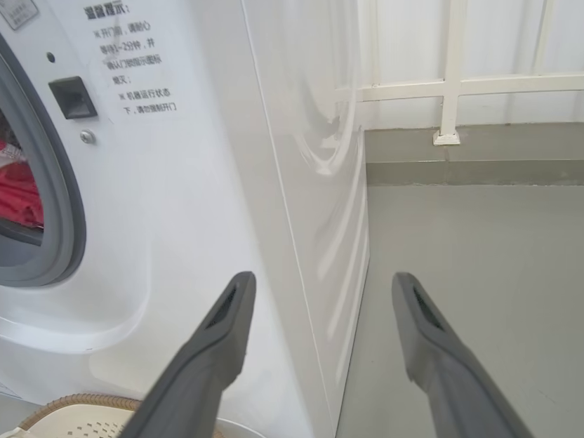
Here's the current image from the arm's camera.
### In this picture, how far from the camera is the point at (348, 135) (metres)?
Around 0.478 metres

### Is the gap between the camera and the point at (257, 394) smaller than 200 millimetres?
No

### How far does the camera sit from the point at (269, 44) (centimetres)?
Around 21.7 centimetres

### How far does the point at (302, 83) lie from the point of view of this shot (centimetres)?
Around 27.8 centimetres

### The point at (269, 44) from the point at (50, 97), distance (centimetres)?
Around 13.3 centimetres

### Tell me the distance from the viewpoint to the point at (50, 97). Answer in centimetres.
Around 21.5 centimetres

